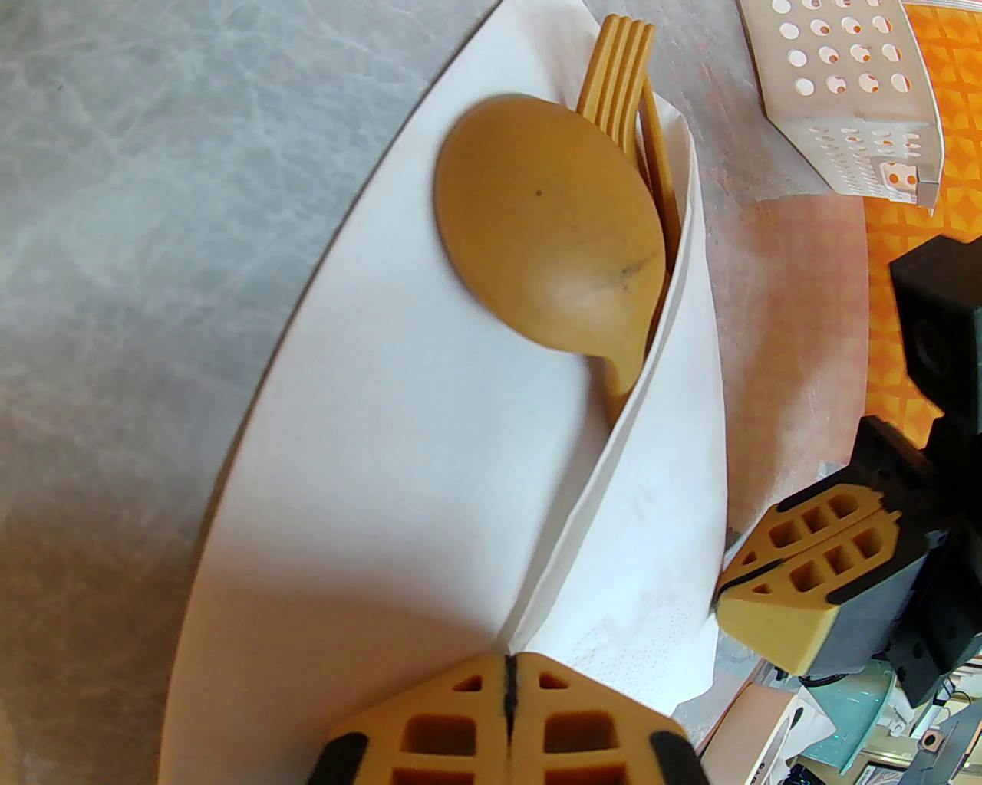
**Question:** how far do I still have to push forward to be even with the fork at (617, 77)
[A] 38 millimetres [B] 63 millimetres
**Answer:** [A] 38 millimetres

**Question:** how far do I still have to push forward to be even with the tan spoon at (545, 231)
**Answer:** 12 millimetres

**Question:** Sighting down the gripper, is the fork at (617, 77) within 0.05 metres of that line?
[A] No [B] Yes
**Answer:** [A] No

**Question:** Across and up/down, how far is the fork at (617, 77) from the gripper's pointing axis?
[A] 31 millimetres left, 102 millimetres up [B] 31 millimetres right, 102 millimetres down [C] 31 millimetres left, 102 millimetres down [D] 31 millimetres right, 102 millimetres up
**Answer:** [D] 31 millimetres right, 102 millimetres up

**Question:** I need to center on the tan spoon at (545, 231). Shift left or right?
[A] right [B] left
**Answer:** [A] right

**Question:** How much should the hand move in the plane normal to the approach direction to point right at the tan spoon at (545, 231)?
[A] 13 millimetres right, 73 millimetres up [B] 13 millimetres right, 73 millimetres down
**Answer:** [A] 13 millimetres right, 73 millimetres up

